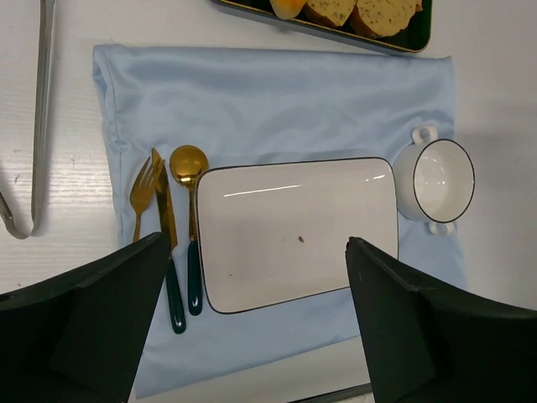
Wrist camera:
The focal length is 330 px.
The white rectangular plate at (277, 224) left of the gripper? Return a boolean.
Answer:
False
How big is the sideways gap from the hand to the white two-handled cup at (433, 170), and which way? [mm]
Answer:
232 mm to the right.
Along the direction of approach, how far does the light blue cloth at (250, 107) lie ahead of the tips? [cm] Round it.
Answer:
24 cm.
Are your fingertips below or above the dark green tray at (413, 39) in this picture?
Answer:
Below.
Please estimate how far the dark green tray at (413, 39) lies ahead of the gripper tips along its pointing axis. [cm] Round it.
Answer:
37 cm.
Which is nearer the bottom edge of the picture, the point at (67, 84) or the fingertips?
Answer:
The fingertips.
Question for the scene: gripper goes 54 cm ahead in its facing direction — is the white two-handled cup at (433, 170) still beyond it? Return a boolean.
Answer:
False
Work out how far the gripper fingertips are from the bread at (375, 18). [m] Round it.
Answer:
0.38 m.
